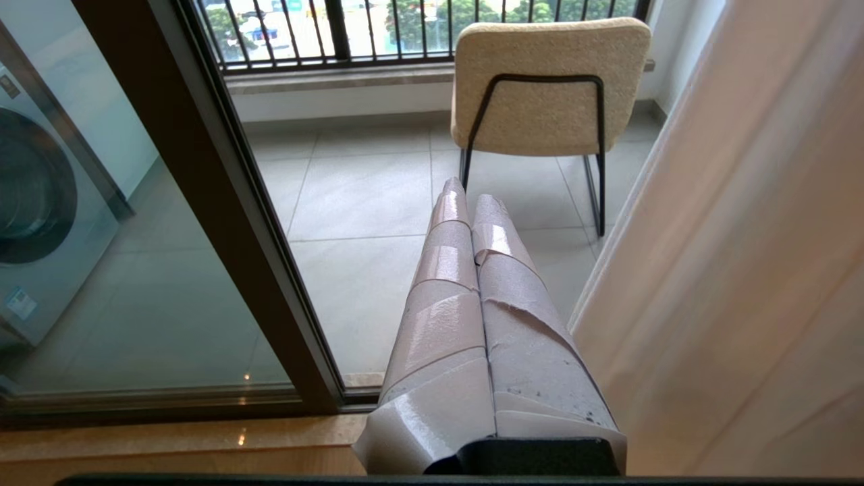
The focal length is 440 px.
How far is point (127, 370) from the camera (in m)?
1.069
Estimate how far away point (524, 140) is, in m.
1.454
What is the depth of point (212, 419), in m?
1.199
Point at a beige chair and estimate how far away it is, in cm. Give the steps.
Location: (550, 88)
Opposite edges: (453, 87), (623, 128)
Size in pixels = sqrt((623 - 453)**2 + (128 - 87)**2) = 175 px
True size ~ 54.9 cm
Depth = focal length * true size / size in pixels = 440 * 54.9 / 175 = 138.0 cm
